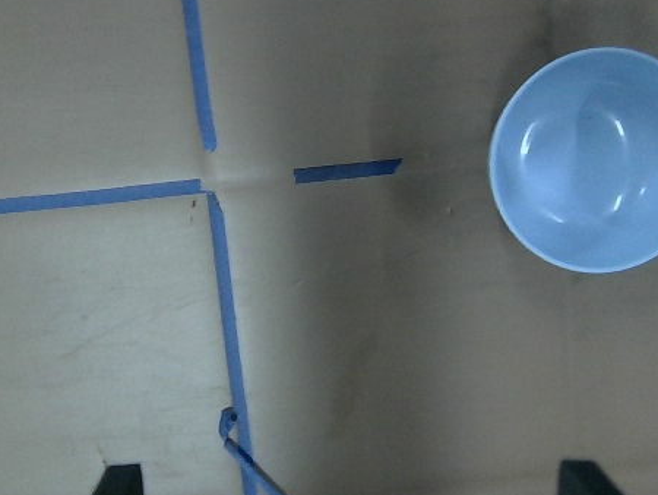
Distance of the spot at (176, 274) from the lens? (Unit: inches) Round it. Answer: 18
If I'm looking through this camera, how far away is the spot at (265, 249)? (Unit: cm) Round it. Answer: 47
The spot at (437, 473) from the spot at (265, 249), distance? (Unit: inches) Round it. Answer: 8
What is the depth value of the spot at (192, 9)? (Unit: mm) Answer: 437
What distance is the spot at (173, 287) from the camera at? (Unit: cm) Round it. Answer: 47
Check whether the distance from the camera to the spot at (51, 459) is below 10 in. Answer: no
